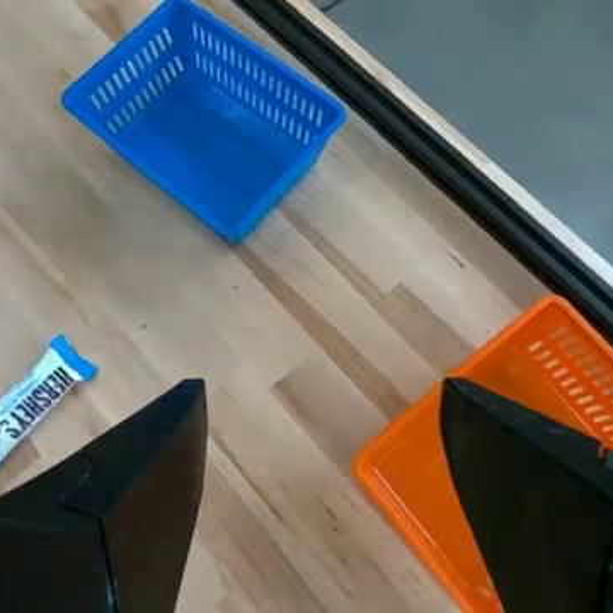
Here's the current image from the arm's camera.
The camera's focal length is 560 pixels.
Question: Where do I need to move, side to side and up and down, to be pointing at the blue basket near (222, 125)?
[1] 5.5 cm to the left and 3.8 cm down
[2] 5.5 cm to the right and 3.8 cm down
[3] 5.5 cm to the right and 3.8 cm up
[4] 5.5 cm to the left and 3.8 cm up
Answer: [4] 5.5 cm to the left and 3.8 cm up

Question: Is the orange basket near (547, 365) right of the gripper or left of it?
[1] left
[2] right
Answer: [2] right

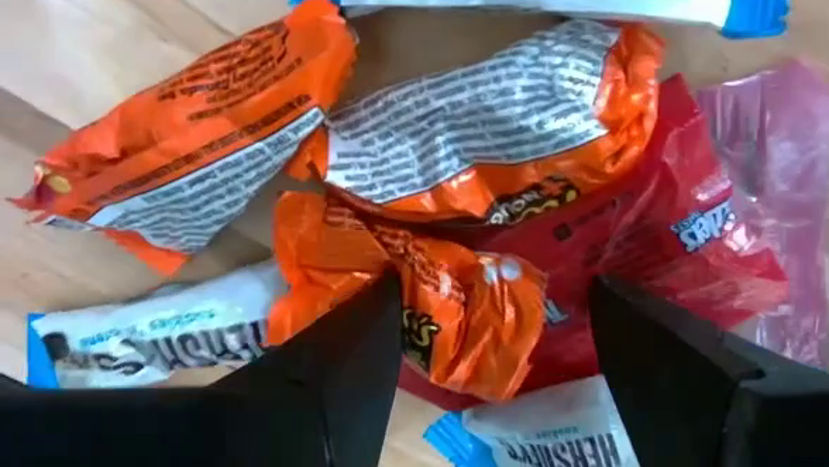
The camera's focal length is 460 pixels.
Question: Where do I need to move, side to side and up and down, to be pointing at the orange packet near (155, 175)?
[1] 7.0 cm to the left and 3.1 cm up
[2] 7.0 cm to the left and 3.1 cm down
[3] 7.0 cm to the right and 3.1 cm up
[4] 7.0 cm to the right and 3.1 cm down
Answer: [1] 7.0 cm to the left and 3.1 cm up

